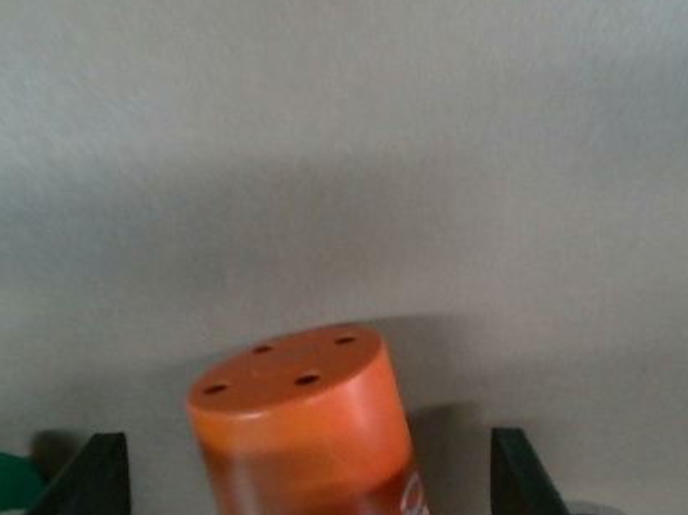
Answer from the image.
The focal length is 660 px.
I need to know whether the orange cylinder at <301, 429> is less than 3 cm from the hand's fingertips. Write 1 for yes and 0 for no.
0
